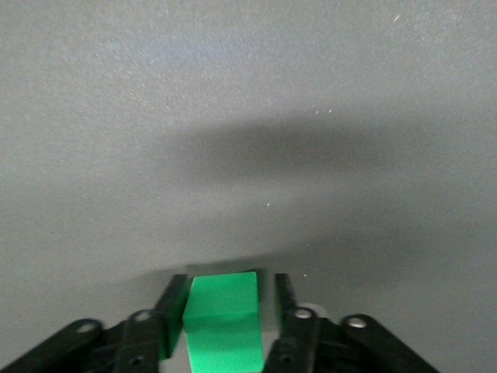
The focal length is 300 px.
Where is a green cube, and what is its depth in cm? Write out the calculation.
Location: (221, 322)
Opposite edges: (184, 327), (259, 321)
Size in pixels = sqrt((259 - 184)^2 + (327 - 321)^2) = 75 px
Physical size ≈ 3.3 cm
Depth = focal length * physical size / size in pixels = 300 * 3.3 / 75 = 13.2 cm
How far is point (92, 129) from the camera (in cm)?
14.1
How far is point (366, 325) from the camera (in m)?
0.105
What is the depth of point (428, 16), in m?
0.132
